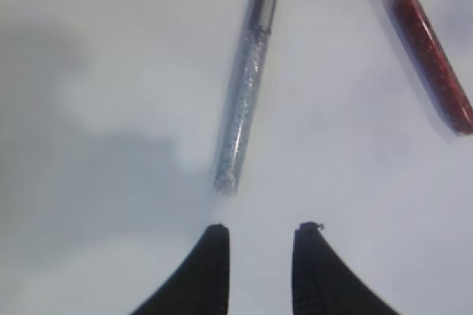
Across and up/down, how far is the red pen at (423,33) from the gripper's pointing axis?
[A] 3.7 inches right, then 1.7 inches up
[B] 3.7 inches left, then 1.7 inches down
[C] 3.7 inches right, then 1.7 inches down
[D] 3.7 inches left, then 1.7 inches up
A
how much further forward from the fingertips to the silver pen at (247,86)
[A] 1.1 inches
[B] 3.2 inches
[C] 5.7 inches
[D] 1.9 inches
C
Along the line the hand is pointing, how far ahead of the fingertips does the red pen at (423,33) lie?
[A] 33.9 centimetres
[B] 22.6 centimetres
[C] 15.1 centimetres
C
